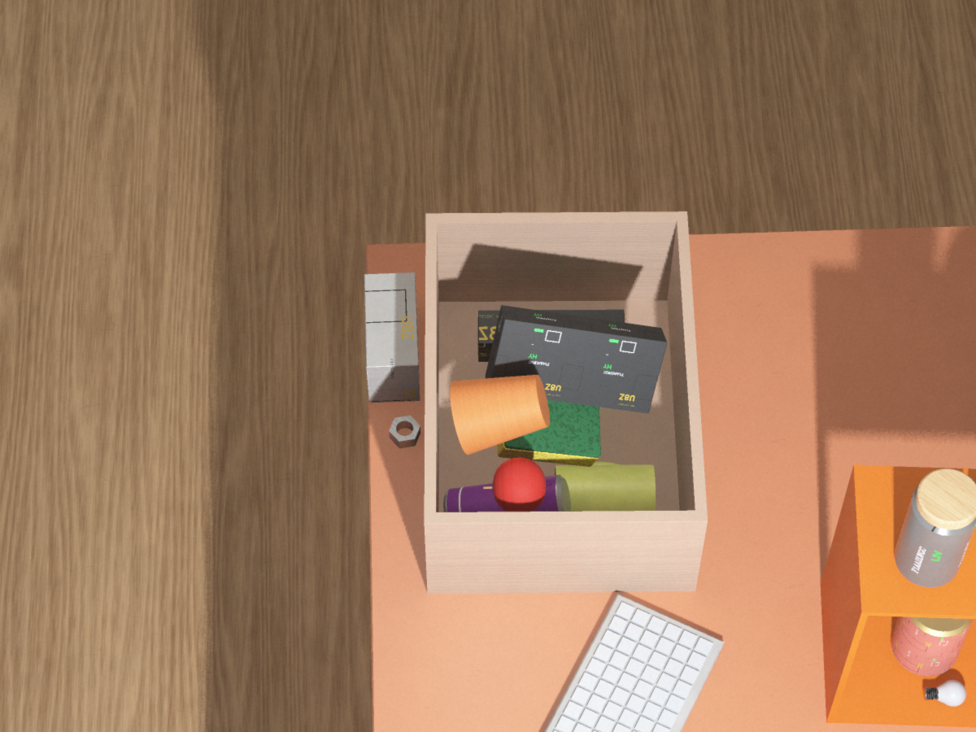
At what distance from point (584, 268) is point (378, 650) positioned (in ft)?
1.706

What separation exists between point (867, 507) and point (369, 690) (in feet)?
3.712

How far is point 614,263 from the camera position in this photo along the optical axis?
2.751m

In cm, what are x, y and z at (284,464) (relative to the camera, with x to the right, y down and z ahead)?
(-30.4, 14.7, 349.1)

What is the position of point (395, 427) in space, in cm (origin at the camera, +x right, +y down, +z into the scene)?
(-10.7, 7.1, 271.1)

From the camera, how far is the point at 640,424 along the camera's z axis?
8.955 feet

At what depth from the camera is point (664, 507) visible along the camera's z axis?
2.673m

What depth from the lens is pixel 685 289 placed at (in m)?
2.629

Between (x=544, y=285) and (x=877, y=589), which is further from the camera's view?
(x=544, y=285)

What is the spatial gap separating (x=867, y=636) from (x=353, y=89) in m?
1.617

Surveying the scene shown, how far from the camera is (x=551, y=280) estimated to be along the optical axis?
278.1cm

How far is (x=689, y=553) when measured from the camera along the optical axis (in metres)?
2.540

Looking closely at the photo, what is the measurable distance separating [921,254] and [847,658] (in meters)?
0.657

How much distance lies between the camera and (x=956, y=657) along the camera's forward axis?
2544mm

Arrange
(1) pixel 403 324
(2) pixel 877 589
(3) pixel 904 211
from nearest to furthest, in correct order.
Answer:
(2) pixel 877 589 → (1) pixel 403 324 → (3) pixel 904 211

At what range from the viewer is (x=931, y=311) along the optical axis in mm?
2816

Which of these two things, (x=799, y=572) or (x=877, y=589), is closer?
(x=877, y=589)

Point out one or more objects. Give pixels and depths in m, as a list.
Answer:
- jar [937, 528]: 2.216 m
- nut [403, 424]: 2.723 m
